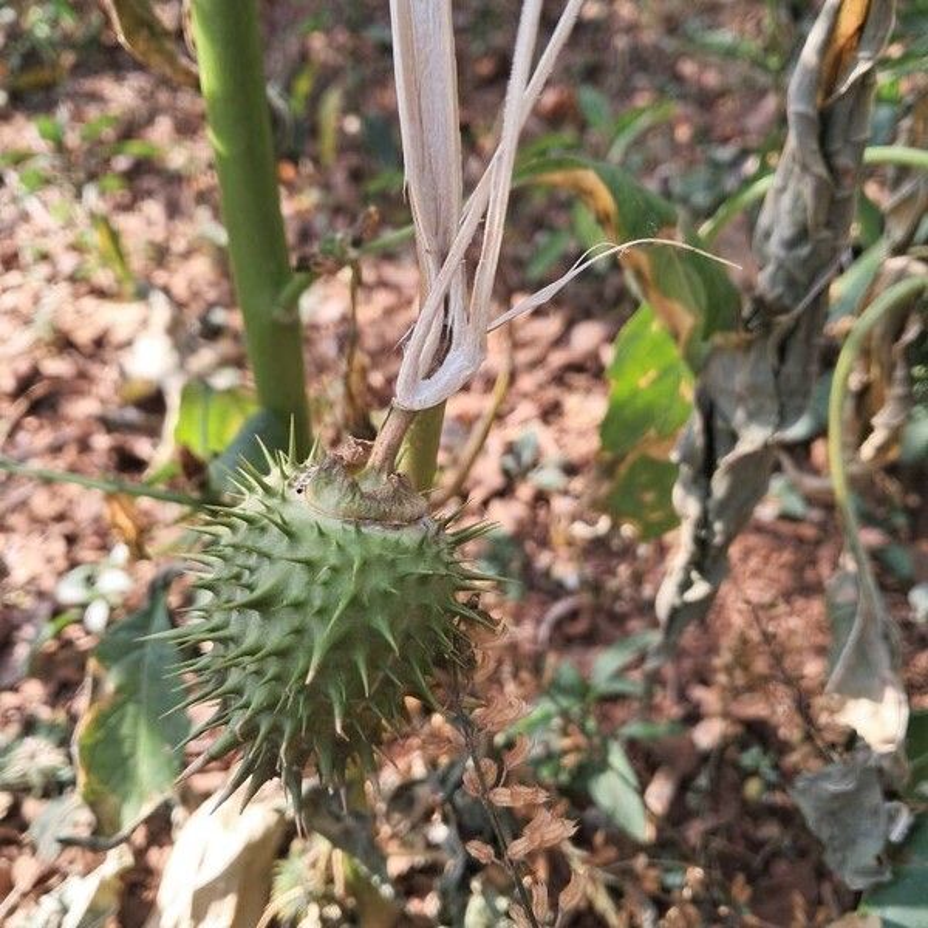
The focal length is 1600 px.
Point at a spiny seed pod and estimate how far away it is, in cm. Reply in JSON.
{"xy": [320, 619], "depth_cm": 22.3}
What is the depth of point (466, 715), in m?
0.245
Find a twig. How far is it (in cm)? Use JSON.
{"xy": [489, 805], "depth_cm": 24.4}
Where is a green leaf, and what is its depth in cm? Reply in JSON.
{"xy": [132, 719], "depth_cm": 30.4}
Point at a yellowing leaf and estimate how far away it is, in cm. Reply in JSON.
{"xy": [651, 265], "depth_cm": 27.3}
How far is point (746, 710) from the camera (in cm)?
34.1
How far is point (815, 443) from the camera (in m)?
0.392
